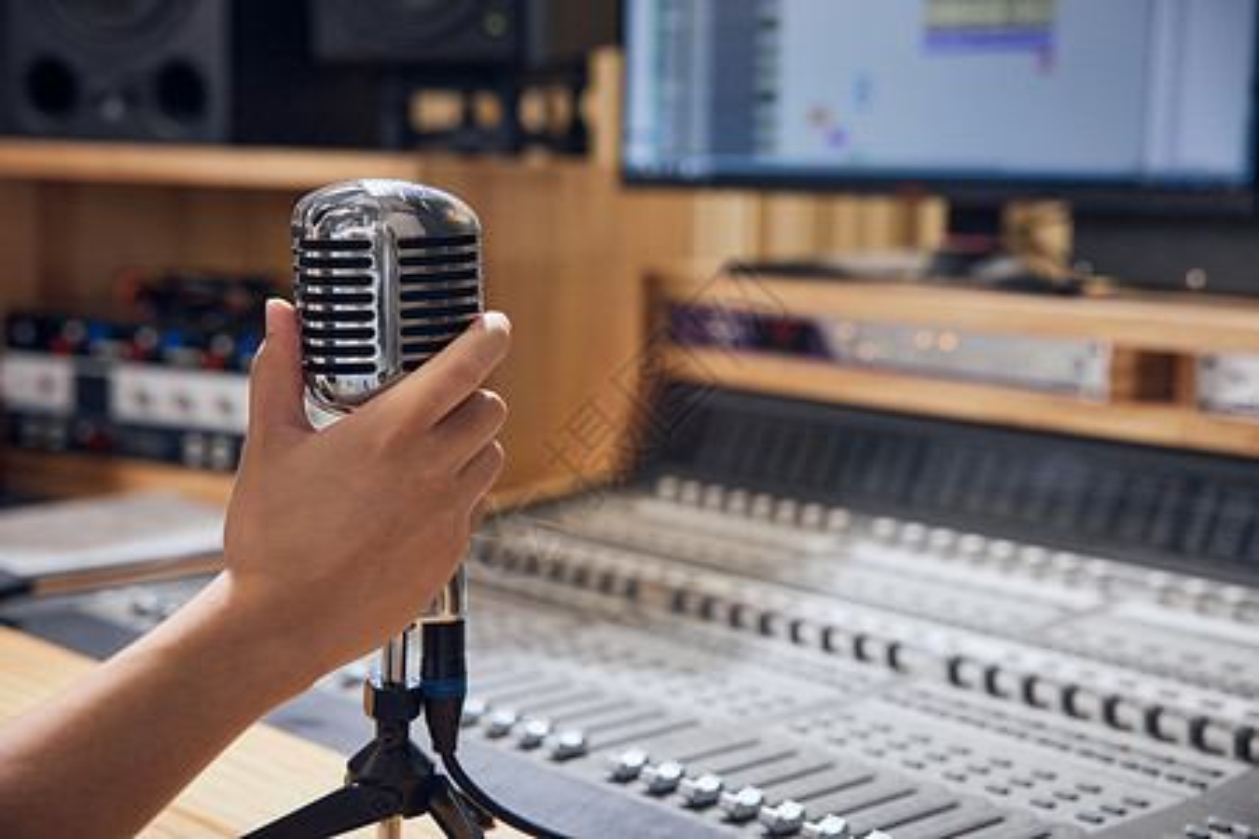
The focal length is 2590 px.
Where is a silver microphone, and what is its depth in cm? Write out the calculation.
Pixel: (384, 297)
Opposite edges: (373, 180), (423, 622)
Size in the image = sqrt((423 - 373)^2 + (622 - 180)^2) = 445 px
True size: about 17.5 cm
Distance = focal length * true size / size in the image = 2590 * 17.5 / 445 = 101.9 cm
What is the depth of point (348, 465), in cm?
101.0
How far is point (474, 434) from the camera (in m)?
1.019
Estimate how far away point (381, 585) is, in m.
1.016
